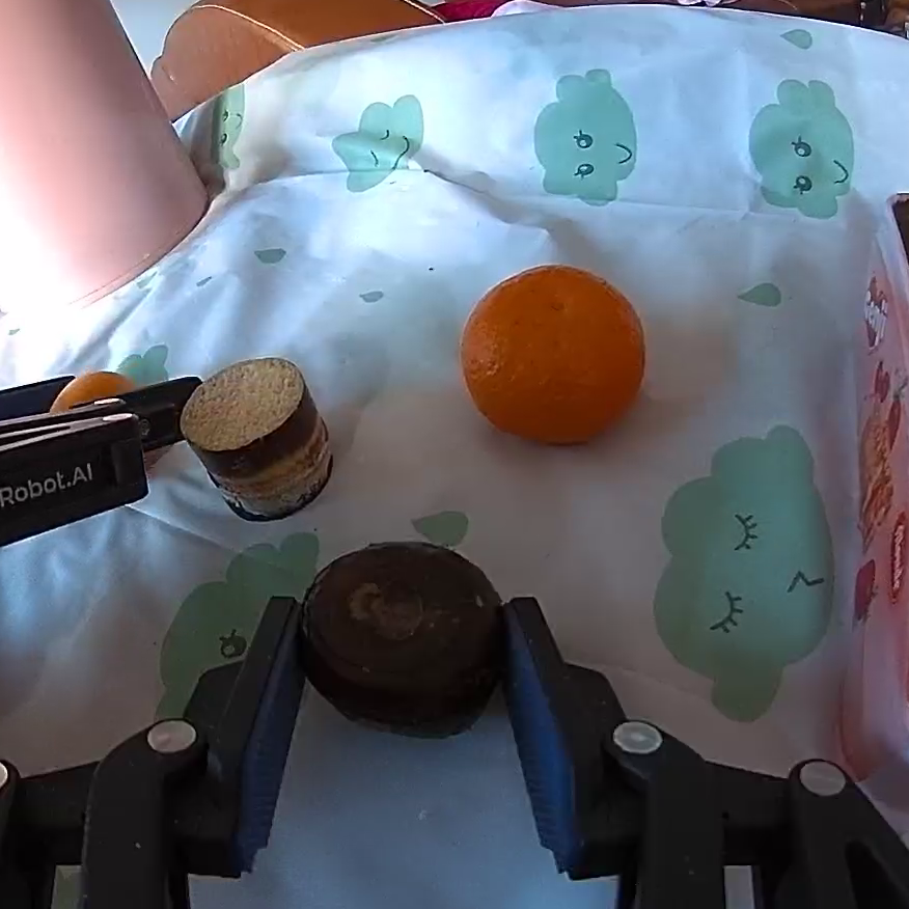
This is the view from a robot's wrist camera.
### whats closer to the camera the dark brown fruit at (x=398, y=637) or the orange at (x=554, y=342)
the dark brown fruit

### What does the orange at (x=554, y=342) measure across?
4.5 centimeters

